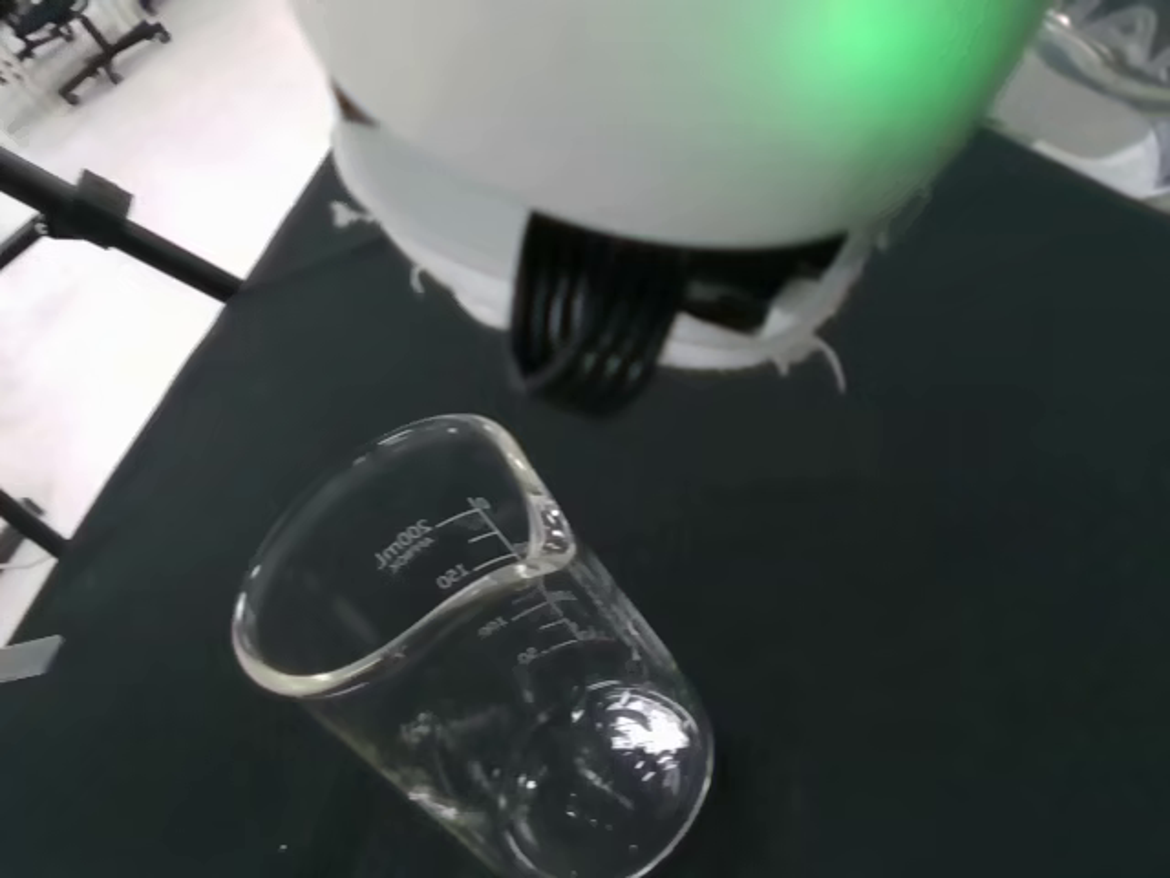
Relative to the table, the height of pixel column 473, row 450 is 9.1 cm.
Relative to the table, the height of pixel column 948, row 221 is 0.0 cm.
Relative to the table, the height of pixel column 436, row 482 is 8.2 cm.
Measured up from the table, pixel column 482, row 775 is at 5.5 cm.
